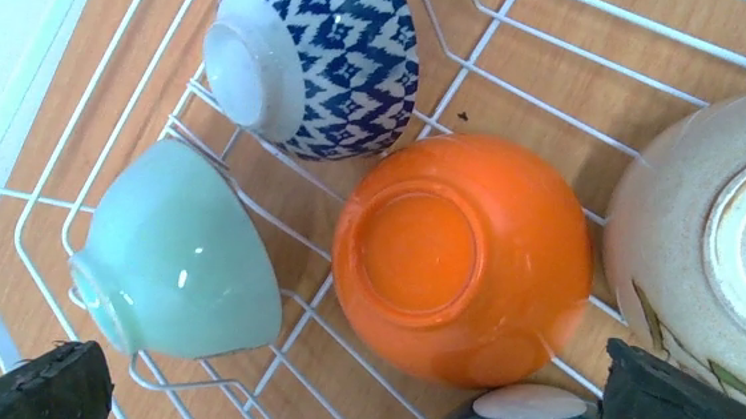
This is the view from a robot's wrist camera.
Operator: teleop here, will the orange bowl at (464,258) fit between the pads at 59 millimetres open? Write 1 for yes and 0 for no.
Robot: 0
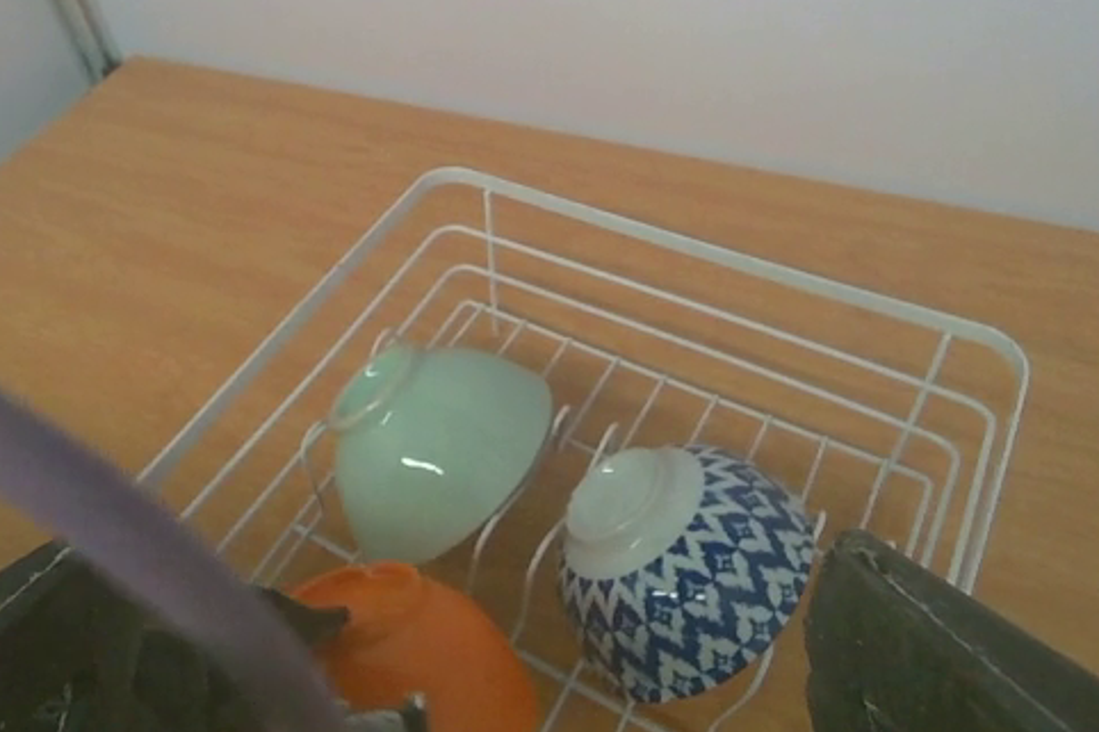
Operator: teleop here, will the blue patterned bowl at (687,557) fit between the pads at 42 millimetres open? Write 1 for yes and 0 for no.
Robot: 0
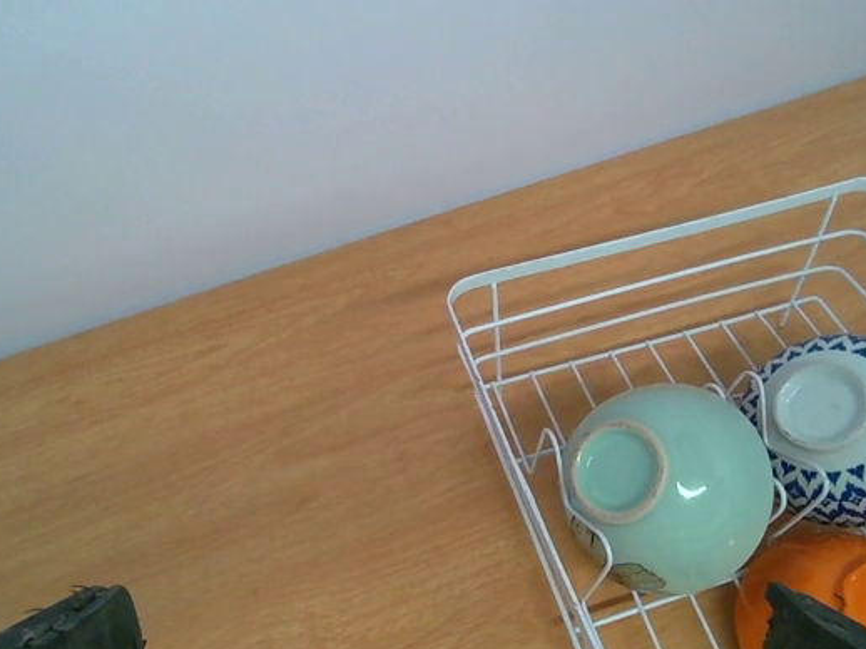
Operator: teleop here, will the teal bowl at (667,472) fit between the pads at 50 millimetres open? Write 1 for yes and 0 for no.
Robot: 0
